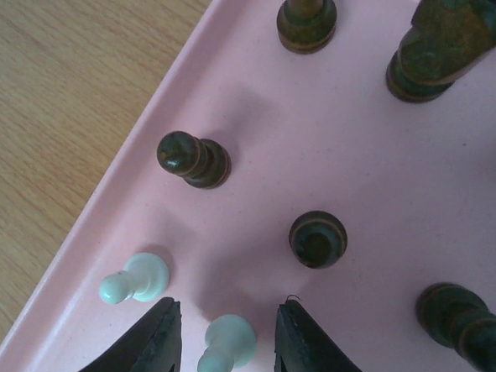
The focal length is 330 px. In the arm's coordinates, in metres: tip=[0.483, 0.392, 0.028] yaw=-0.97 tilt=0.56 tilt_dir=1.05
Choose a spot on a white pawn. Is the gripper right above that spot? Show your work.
White pawn: at (230, 336)
Where the gripper would land: (235, 312)
Gap right in the picture ~ 0.000 m
Gap up in the picture ~ -0.006 m
Picture right, in the arm's axes = (cos(yaw), sin(yaw)) = (cos(-0.97), sin(-0.97)) = (0.565, -0.825)
Picture up, in the arm's axes = (-sin(yaw), cos(yaw)) = (0.825, 0.565)
Move = gap right * picture right + gap up * picture up = 0.000 * (0.565, -0.825) + (-0.006) * (0.825, 0.565) = (-0.005, -0.003) m
New position = tip + move = (0.483, 0.392) + (-0.005, -0.003) = (0.478, 0.389) m
Distance to move = sqrt((-0.005)**2 + (-0.003)**2) = 0.006 m
Lined up (within 0.02 m)? 0.006 < 0.02, so yes
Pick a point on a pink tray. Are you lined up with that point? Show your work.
Pink tray: at (312, 128)
Where the gripper would land: (235, 312)
Gap right in the picture ~ 0.023 m
Gap up in the picture ~ 0.056 m
Picture right, in the arm's axes = (cos(yaw), sin(yaw)) = (cos(-0.97), sin(-0.97)) = (0.565, -0.825)
Picture up, in the arm's axes = (-sin(yaw), cos(yaw)) = (0.825, 0.565)
Move = gap right * picture right + gap up * picture up = 0.023 * (0.565, -0.825) + 0.056 * (0.825, 0.565) = (0.059, 0.013) m
New position = tip + move = (0.483, 0.392) + (0.059, 0.013) = (0.542, 0.405) m
Distance to move = sqrt(0.059**2 + 0.013**2) = 0.060 m
Lined up (within 0.02 m)? 0.060 >= 0.02, so no
